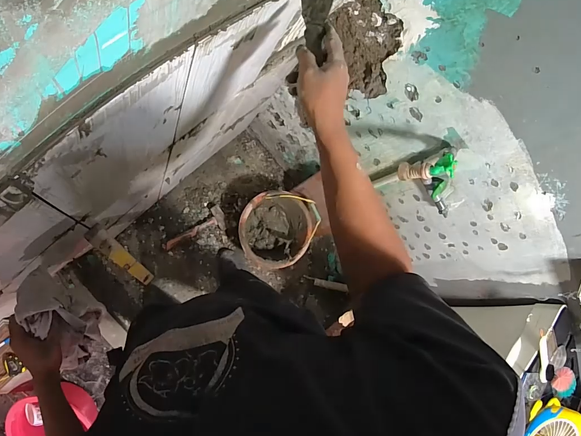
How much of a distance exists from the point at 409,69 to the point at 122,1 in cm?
71.2

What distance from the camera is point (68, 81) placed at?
23.2 centimetres

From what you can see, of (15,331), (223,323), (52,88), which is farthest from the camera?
(15,331)

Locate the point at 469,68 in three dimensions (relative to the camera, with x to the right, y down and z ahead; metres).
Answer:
(0.407, -0.302, 0.632)

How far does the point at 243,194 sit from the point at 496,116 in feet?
3.50

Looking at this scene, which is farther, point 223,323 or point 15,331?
point 15,331

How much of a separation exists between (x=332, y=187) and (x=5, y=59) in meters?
0.36

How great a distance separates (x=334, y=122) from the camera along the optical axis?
394 millimetres

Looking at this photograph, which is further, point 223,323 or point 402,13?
point 402,13

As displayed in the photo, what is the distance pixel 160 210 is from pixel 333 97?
1101mm

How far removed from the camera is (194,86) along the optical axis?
0.47 meters

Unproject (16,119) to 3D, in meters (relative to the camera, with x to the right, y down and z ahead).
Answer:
(-0.220, -0.077, 0.207)

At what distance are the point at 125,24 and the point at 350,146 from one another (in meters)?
0.28

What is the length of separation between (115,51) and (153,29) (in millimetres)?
44

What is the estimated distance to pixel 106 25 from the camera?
210mm

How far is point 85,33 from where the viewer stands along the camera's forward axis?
0.645 ft

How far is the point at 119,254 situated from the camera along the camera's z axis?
0.89 meters

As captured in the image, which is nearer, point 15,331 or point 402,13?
point 15,331

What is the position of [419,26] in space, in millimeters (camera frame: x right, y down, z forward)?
(303, -398, 634)

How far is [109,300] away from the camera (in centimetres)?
117.9

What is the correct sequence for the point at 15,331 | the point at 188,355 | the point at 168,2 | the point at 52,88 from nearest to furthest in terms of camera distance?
1. the point at 52,88
2. the point at 168,2
3. the point at 188,355
4. the point at 15,331

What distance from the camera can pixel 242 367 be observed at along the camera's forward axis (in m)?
0.26

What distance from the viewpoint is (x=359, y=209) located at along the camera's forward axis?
41.0 cm
